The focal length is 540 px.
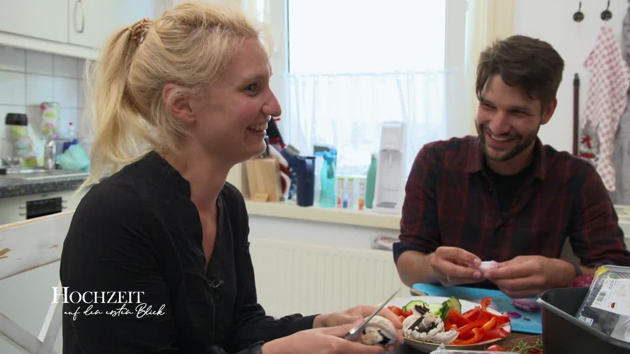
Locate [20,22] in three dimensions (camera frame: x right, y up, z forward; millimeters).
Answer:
(-1330, 698, 2449)

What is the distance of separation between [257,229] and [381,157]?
0.77 meters

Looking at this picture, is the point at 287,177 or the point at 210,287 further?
the point at 287,177

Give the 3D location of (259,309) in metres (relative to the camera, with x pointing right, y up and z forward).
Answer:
(-0.13, -0.32, 1.30)

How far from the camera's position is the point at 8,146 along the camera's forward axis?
2.69 m

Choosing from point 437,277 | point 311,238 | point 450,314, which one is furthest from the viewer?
point 311,238

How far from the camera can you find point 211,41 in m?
1.04

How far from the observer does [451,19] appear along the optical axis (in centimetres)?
259

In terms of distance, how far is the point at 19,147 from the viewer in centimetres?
269

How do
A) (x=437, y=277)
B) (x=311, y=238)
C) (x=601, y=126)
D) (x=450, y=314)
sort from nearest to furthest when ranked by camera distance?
(x=450, y=314) < (x=437, y=277) < (x=601, y=126) < (x=311, y=238)

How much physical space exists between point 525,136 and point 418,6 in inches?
50.5

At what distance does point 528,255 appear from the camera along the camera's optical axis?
146cm

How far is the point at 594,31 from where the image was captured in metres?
2.21

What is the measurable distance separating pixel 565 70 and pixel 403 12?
81 cm

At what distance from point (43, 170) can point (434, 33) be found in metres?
2.08

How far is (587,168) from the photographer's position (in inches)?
63.9

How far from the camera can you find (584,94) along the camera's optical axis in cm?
225

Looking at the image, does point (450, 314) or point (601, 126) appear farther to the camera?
point (601, 126)

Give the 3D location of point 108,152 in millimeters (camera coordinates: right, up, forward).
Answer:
(-431, 51, 1130)

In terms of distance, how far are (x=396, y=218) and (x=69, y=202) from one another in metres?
1.50

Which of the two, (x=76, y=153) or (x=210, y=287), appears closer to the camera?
(x=210, y=287)

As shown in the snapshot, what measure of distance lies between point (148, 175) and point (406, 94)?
186cm

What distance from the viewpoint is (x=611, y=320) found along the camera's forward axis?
73 centimetres
